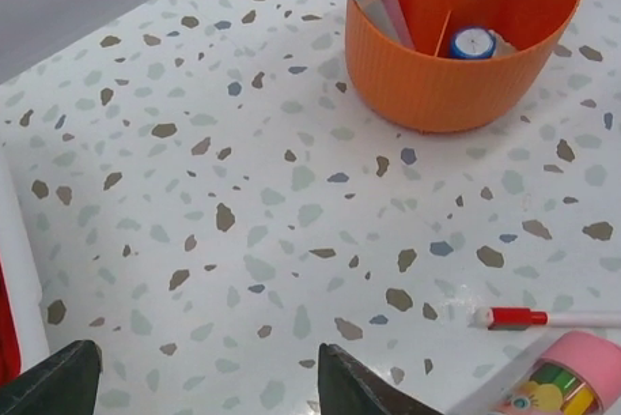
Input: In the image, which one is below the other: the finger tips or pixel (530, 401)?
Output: pixel (530, 401)
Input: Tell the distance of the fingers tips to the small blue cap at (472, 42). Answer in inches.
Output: 11.6 in
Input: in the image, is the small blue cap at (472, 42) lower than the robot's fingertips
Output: no
